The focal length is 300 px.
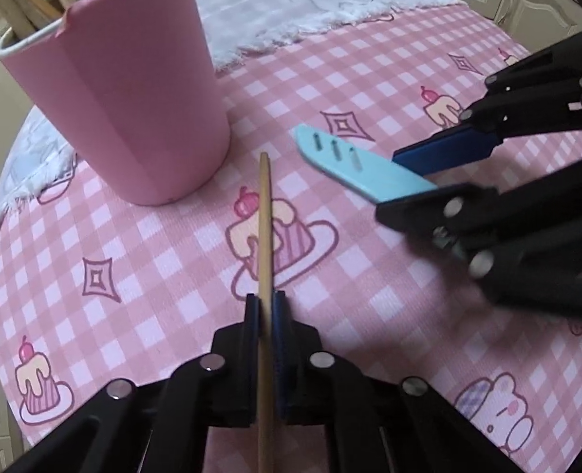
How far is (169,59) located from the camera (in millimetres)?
84

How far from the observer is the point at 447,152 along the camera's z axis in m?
0.122

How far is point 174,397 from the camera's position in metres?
0.063

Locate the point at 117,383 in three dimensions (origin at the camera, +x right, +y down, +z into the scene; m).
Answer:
(-0.046, 0.041, 0.065)

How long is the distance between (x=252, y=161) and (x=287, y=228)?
1.70 inches

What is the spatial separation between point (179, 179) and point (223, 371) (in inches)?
3.70

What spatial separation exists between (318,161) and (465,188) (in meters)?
0.076

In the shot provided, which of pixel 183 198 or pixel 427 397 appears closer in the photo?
pixel 427 397

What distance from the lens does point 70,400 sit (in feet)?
0.351

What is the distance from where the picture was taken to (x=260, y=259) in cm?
13.3

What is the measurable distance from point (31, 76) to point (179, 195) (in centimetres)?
9.5

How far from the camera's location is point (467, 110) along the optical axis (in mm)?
110

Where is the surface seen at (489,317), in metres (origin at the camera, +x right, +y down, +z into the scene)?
(0.102, 0.041, 0.124)

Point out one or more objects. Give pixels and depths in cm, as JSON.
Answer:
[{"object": "knife", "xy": [357, 165], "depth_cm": 14.3}, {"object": "pink cup", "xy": [122, 95], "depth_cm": 8.0}, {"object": "wooden chopstick", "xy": [266, 232], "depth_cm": 13.8}]

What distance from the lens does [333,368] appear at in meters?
0.079

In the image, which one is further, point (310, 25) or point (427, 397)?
point (310, 25)

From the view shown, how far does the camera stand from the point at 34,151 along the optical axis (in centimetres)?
16.3

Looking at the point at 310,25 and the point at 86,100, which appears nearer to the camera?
the point at 86,100
